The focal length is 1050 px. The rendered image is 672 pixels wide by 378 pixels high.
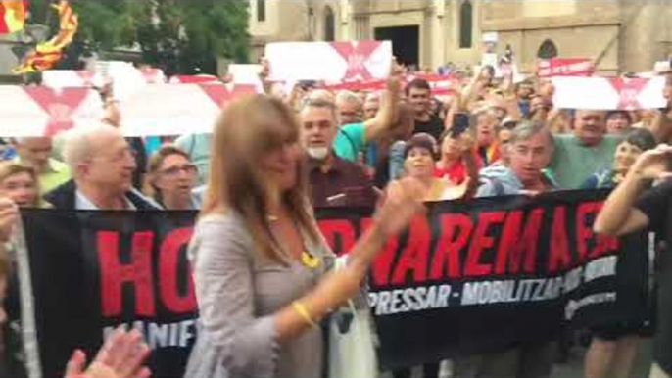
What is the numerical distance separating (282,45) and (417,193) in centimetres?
752

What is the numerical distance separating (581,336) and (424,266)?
2145 millimetres

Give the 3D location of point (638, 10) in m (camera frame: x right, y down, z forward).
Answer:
(10.51, -6.22, 36.56)

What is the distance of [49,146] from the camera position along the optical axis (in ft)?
21.0

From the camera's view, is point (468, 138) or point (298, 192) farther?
point (468, 138)

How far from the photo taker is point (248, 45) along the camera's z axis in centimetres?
5259

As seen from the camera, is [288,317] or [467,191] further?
[467,191]

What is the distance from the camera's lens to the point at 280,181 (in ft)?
8.50

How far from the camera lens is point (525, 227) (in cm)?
515

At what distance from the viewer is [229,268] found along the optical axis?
250cm

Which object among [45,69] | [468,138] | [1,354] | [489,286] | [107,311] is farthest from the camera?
[45,69]

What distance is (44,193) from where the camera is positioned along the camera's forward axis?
15.9 feet

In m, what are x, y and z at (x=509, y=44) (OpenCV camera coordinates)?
(6.38, -5.30, 38.56)

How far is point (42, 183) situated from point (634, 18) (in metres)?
33.2

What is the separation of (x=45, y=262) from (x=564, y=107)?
18.1 ft

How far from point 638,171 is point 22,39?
25.9 metres

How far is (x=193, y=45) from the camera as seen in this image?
167 feet

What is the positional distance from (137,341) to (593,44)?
36508 mm

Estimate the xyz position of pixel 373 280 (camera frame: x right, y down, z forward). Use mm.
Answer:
(176, 427, 4902)

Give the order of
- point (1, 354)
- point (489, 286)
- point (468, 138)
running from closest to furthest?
point (1, 354) < point (489, 286) < point (468, 138)

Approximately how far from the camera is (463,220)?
508cm

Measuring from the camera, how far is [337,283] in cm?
251
